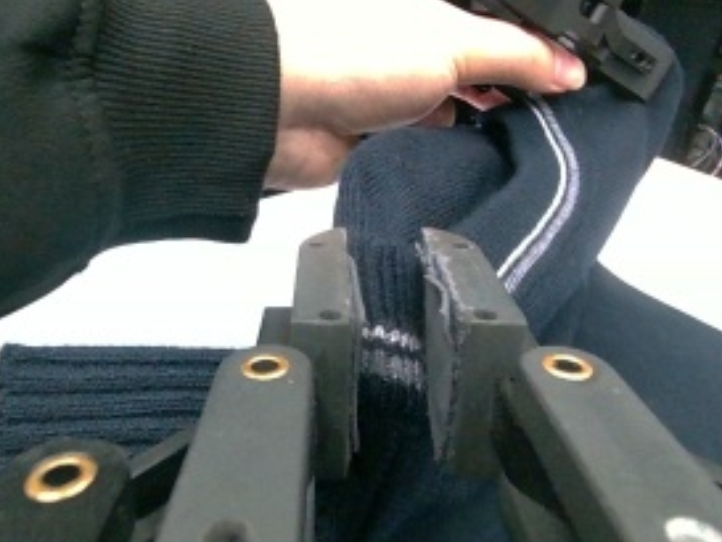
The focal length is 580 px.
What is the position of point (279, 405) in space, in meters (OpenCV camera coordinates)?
(-0.009, 0.016, 0.066)

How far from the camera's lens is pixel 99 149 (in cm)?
14.3

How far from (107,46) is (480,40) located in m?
0.125

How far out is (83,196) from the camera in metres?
0.144

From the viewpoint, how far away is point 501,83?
224 millimetres

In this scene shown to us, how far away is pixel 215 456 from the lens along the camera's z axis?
0.058 m

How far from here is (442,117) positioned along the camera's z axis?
241 millimetres

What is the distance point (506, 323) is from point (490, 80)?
0.159m

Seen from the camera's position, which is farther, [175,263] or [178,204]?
[175,263]

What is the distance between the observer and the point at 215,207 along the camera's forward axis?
181 millimetres

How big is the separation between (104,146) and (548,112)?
0.545ft

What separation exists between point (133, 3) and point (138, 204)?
0.175 feet

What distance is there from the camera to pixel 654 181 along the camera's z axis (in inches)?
19.37

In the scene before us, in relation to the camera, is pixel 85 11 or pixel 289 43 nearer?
pixel 85 11

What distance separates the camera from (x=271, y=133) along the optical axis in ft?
0.573

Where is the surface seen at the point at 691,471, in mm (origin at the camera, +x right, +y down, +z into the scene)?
(32, 20, 57)

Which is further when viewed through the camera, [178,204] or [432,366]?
[178,204]
